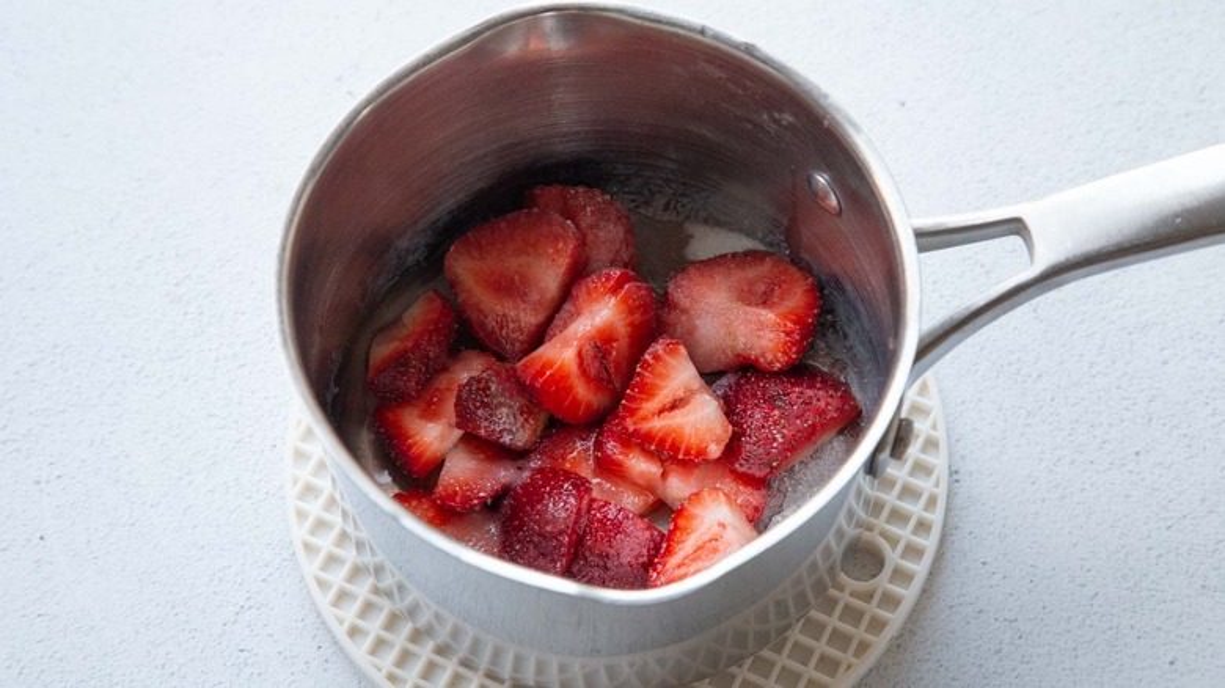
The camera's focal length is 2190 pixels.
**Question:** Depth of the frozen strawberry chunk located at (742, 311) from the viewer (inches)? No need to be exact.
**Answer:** 21 inches

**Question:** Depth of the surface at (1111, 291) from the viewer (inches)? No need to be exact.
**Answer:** 23 inches

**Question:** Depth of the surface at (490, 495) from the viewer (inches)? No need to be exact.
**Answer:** 21 inches

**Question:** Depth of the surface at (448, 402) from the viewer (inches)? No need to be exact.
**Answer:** 21 inches

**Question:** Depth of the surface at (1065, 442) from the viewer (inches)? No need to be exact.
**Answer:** 22 inches

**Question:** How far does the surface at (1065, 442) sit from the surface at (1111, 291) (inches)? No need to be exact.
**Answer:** 2 inches

